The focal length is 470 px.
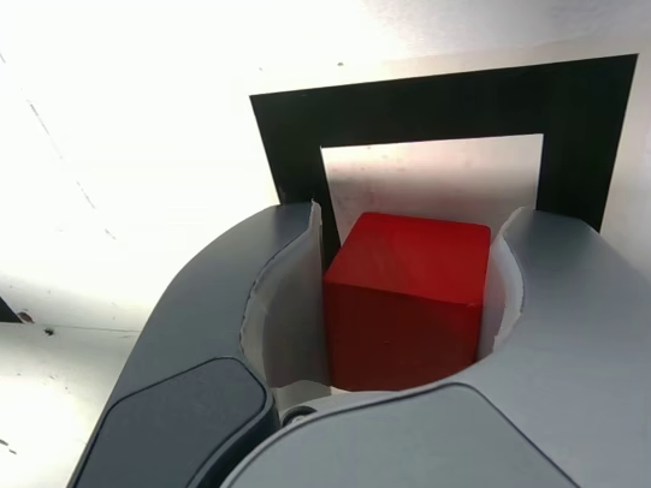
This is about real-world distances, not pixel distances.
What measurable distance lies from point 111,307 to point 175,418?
171mm

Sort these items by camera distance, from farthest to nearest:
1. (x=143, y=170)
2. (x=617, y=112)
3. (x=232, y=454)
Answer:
(x=143, y=170)
(x=617, y=112)
(x=232, y=454)

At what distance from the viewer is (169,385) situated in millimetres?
74

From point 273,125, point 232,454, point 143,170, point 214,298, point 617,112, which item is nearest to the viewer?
point 232,454

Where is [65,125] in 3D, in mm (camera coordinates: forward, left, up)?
(158, 89, 40)

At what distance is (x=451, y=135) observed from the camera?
0.13 meters

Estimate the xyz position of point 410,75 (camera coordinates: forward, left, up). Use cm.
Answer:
(12.3, -2.2, 4.4)

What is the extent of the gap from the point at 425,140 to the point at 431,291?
0.04 m

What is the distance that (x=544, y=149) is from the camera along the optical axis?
12.7 centimetres

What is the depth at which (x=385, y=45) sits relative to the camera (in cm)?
11.9

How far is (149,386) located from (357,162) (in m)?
0.09

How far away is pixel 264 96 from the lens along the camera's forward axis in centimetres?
13.6

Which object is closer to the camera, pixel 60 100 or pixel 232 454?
pixel 232 454

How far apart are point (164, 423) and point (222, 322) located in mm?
21

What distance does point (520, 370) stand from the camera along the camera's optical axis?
0.216ft

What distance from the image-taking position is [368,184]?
0.480ft

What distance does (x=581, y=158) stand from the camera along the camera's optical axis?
12.6 cm

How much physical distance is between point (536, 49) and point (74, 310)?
0.741 feet

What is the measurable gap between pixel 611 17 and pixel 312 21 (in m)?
0.07

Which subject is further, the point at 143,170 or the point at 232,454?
the point at 143,170

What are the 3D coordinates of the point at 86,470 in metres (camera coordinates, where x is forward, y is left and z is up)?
(0.064, 0.033, -0.032)

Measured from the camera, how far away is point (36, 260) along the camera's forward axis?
21.0 centimetres

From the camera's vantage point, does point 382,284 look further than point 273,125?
No
